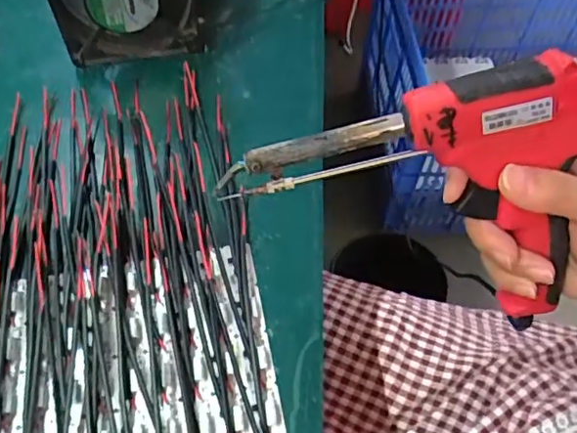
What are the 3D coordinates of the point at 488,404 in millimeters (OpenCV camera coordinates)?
(151, 143, 439)

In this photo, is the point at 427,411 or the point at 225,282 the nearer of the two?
the point at 225,282

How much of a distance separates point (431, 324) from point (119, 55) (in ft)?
1.20

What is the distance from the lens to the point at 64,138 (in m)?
0.46

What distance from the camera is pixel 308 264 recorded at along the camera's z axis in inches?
15.47

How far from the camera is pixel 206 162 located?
17.72 inches

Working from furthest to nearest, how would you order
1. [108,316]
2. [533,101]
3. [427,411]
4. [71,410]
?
[427,411], [108,316], [71,410], [533,101]

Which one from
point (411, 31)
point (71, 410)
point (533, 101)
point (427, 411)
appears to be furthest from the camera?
point (411, 31)

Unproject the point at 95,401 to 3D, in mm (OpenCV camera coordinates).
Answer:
(-118, 113, 333)

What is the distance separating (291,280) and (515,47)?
1274 mm

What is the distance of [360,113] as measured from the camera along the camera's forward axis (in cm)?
152.2

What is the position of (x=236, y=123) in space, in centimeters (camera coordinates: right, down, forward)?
(-4.5, -7.9, 47.8)

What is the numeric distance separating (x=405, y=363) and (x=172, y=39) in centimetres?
34.2

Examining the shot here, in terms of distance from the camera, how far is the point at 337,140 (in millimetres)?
297

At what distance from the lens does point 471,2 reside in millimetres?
1329

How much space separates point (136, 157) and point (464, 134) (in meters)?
0.25

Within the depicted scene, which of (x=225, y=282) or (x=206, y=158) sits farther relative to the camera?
(x=206, y=158)

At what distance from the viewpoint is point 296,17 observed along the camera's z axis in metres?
0.54

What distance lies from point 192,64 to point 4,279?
0.827 feet

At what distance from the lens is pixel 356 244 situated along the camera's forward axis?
3.465 feet

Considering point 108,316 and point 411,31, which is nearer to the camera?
point 108,316

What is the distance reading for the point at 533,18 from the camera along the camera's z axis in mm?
1393

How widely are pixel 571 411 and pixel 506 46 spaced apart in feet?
4.00
